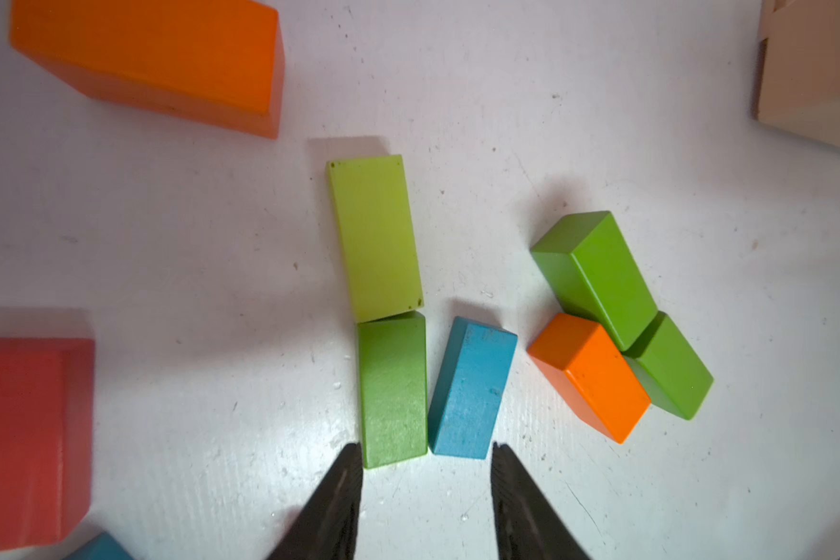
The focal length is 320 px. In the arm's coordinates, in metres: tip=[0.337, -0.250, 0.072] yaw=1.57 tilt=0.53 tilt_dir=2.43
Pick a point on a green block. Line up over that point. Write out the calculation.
Green block: pixel (393, 389)
Where the gripper would land: (386, 398)
Gap right in the picture ≈ 0.003 m
Gap up in the picture ≈ 0.003 m
Picture right, in the arm's axes = (cos(yaw), sin(yaw)) = (cos(1.57), sin(1.57)) = (0.001, 1.000)
Picture up, in the arm's axes = (-sin(yaw), cos(yaw)) = (-1.000, 0.001)
Move = gap right × picture right + gap up × picture up = 0.003 × (0.001, 1.000) + 0.003 × (-1.000, 0.001) = (-0.003, 0.003) m
New position = tip + move = (0.337, -0.250) + (-0.003, 0.003) = (0.334, -0.247) m
Distance to move = √((-0.003)² + 0.003²) = 0.004 m
Lined up before moving (within 0.02 m)? 0.004 < 0.02, so yes
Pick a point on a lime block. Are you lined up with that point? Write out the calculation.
Lime block: pixel (375, 237)
Where the gripper would land: (386, 398)
Gap right in the picture ≈ -0.005 m
Gap up in the picture ≈ 0.064 m
Picture right, in the arm's axes = (cos(yaw), sin(yaw)) = (cos(1.57), sin(1.57)) = (0.001, 1.000)
Picture up, in the arm's axes = (-sin(yaw), cos(yaw)) = (-1.000, 0.001)
Move = gap right × picture right + gap up × picture up = -0.005 × (0.001, 1.000) + 0.064 × (-1.000, 0.001) = (-0.064, -0.005) m
New position = tip + move = (0.337, -0.250) + (-0.064, -0.005) = (0.273, -0.255) m
Distance to move = √((-0.064)² + (-0.005)²) = 0.064 m
Lined up (within 0.02 m)? 0.064 ≥ 0.02, so no
